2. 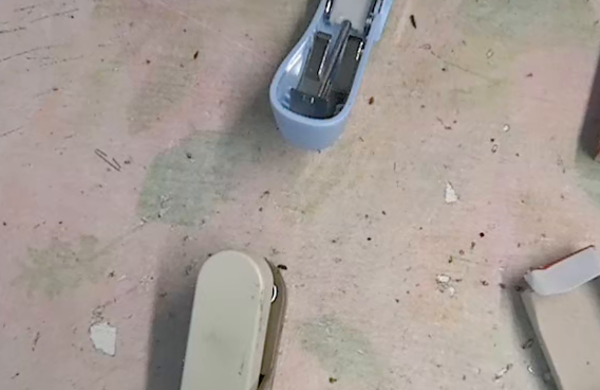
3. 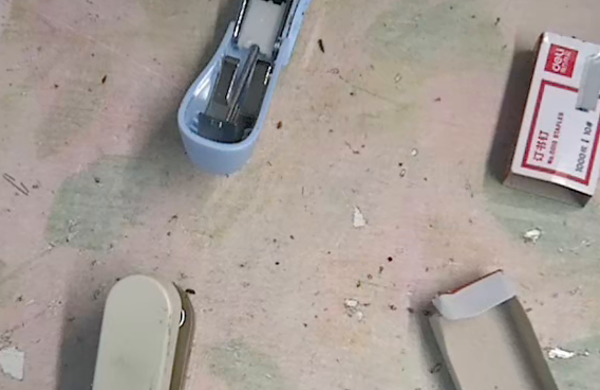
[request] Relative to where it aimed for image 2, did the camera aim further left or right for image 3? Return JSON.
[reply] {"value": "right"}
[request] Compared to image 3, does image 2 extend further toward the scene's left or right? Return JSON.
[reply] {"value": "left"}
